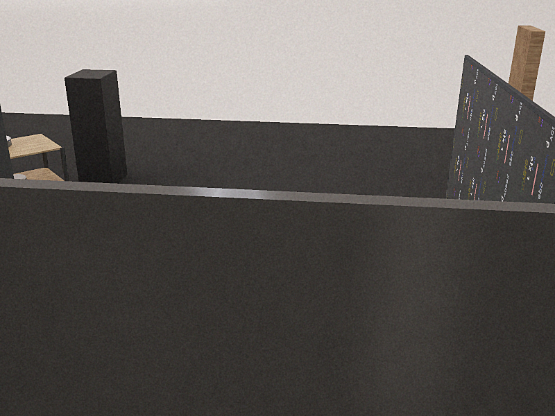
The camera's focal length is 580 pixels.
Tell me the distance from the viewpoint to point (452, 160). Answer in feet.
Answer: 4.4
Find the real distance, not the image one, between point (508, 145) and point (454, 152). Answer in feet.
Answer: 1.3
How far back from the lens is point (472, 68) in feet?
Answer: 4.0
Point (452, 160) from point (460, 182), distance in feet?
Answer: 0.3
